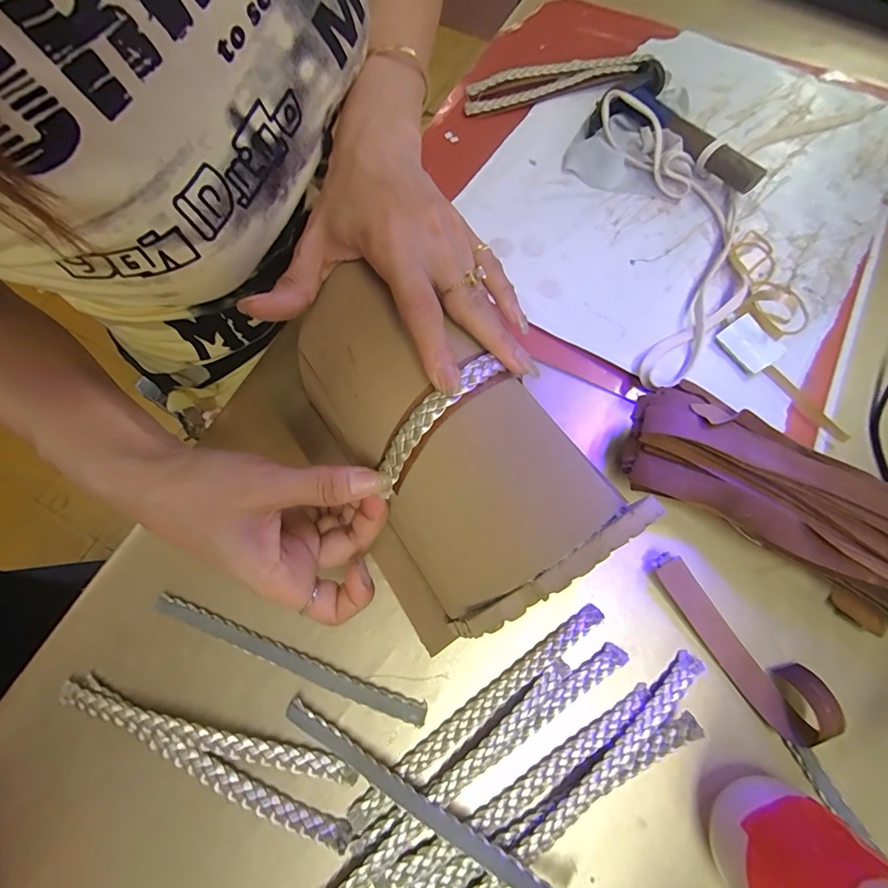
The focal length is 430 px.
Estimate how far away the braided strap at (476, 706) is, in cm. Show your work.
Opposite edges: (350, 823), (595, 607)
Actual size ≈ 20.1 cm
Apparent size = √((595 - 350)² + (823 - 607)²) = 327 px
Depth = focal length × actual size / apparent size = 430 × 20.1 / 327 = 26.4 cm
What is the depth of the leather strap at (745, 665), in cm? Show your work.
Opposite edges: (653, 570), (838, 735)
Actual size ≈ 15.4 cm
Apparent size = √((838 - 653)² + (735 - 570)²) = 248 px
Depth = focal length × actual size / apparent size = 430 × 15.4 / 248 = 26.7 cm
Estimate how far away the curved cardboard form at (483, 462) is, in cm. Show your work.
Opposite edges: (301, 321), (590, 571)
Actual size ≈ 22.5 cm
Apparent size = √((590 - 301)² + (571 - 321)²) = 382 px
Depth = focal length × actual size / apparent size = 430 × 22.5 / 382 = 25.3 cm
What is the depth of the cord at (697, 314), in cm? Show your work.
Opposite edges: (629, 91), (672, 384)
Actual size ≈ 24.0 cm
Apparent size = √((672 - 629)² + (384 - 91)²) = 296 px
Depth = focal length × actual size / apparent size = 430 × 24.0 / 296 = 34.9 cm
